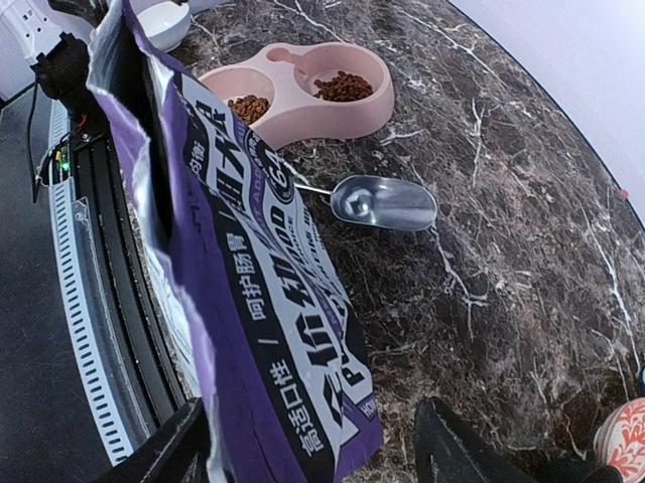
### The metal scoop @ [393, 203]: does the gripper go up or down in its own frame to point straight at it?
down

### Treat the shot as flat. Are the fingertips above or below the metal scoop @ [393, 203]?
below

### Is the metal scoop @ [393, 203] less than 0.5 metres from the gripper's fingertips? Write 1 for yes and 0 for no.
1

